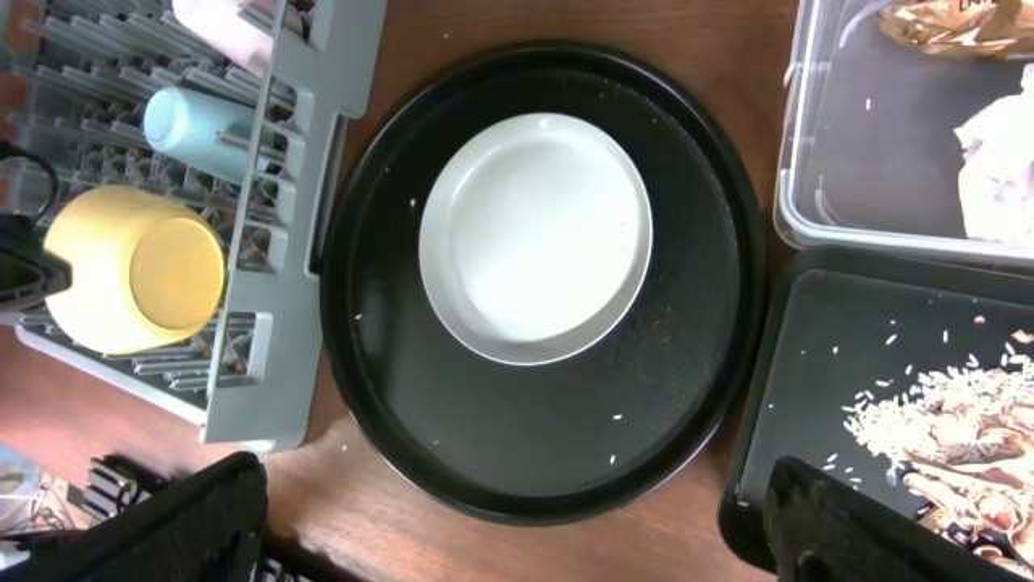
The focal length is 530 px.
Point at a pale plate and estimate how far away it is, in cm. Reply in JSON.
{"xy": [537, 225], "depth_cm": 40.8}
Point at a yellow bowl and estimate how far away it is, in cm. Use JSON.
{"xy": [138, 244], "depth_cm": 34.3}
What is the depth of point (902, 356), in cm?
30.6
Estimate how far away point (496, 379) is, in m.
0.416
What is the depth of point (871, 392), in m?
0.311
